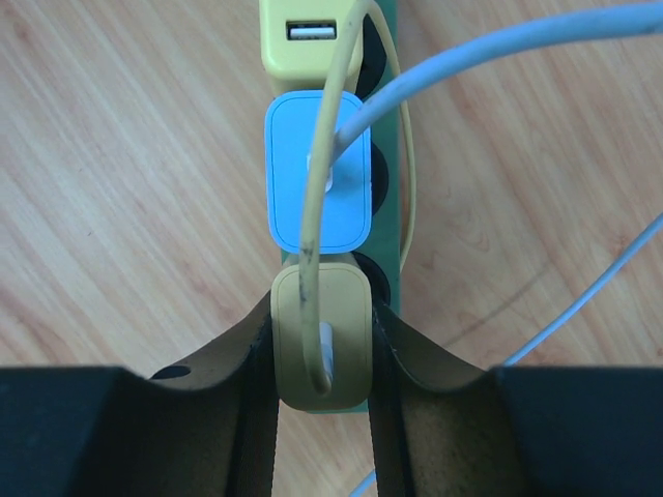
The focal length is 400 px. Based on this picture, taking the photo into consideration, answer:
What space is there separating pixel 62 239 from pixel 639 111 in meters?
0.265

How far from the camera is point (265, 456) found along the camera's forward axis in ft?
0.336

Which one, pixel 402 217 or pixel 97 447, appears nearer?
pixel 97 447

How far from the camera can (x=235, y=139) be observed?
0.566 ft

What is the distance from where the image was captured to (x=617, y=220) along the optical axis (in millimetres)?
187

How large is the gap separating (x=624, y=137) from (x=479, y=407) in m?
0.196

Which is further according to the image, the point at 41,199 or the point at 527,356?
the point at 527,356

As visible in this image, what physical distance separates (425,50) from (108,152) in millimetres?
143

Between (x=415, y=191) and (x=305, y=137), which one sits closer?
(x=305, y=137)

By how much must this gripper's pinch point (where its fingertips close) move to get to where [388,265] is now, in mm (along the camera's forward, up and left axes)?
(2, 13, -24)

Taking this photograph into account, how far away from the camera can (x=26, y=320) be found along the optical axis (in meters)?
0.178

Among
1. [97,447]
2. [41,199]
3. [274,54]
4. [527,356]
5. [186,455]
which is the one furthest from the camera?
[527,356]

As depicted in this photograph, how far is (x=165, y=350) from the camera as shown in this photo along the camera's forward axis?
7.24 inches

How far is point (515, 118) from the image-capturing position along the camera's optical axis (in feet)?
0.584

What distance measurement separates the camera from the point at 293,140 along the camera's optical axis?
0.100 metres

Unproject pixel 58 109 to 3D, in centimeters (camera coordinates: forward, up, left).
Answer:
(16.7, 5.8, 11.3)

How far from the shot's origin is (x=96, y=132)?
0.169 meters

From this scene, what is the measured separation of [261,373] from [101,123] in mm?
136

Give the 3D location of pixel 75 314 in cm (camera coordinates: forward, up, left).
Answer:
(17.9, -3.1, 11.4)

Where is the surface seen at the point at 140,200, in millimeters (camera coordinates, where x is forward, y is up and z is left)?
(174, 20, 81)

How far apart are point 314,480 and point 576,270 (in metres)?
0.164

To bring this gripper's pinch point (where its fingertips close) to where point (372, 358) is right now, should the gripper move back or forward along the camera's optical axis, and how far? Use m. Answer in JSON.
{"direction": "back", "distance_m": 0.034}

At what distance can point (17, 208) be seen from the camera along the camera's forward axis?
0.562 feet

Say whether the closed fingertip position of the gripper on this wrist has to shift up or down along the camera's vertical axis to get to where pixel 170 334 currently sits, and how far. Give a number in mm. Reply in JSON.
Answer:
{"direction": "down", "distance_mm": 20}

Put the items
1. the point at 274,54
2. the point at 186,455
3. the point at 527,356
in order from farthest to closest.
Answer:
1. the point at 527,356
2. the point at 274,54
3. the point at 186,455

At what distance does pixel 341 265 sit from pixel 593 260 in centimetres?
14.8

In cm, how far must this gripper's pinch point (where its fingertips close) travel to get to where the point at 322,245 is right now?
5.0
